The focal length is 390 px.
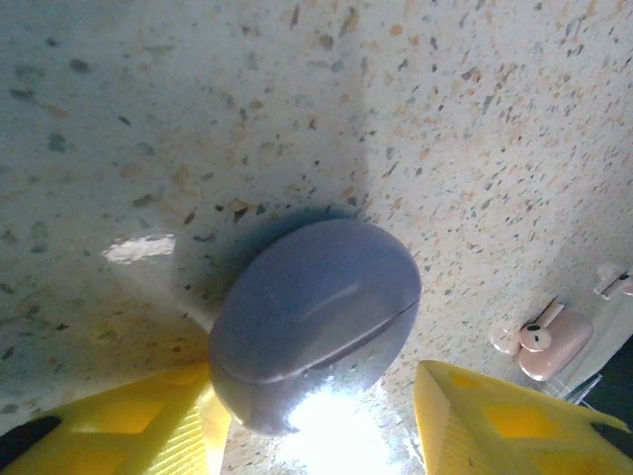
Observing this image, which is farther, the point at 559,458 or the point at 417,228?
the point at 417,228

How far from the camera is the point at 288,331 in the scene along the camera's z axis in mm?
62

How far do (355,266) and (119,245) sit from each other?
0.04 m

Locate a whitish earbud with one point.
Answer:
(539, 334)

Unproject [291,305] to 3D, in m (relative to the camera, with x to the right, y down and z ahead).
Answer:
(-0.004, 0.011, 0.062)

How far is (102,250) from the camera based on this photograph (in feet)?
0.20

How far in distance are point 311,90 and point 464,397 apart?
6.1cm

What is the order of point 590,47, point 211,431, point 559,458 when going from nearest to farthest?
point 559,458, point 211,431, point 590,47

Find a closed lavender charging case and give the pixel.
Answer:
(315,315)

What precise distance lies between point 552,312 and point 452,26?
197mm

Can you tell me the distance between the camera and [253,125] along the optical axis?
0.06 meters

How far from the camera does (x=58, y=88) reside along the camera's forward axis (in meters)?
0.05

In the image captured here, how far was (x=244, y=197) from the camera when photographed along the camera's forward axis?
69 millimetres

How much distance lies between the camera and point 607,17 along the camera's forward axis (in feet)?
0.32

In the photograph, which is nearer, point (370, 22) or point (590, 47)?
point (370, 22)

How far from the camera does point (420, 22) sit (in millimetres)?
68

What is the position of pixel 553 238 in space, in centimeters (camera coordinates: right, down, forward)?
(10.1, 0.1, 16.3)

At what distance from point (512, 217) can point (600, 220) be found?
8.9 centimetres

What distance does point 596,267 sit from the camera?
0.760ft
